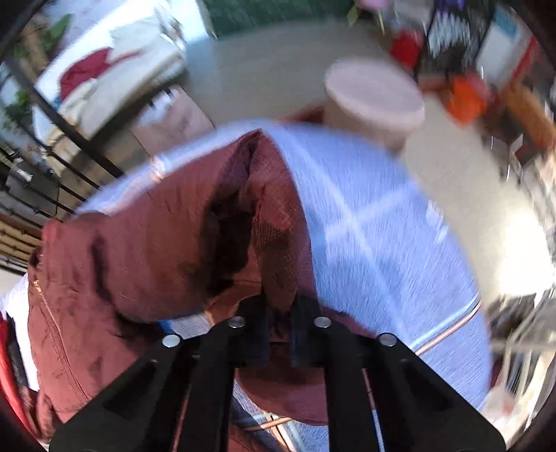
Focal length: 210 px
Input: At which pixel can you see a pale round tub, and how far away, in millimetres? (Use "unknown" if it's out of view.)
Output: <375, 97>, 441 millimeters
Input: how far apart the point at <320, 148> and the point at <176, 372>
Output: 202 millimeters
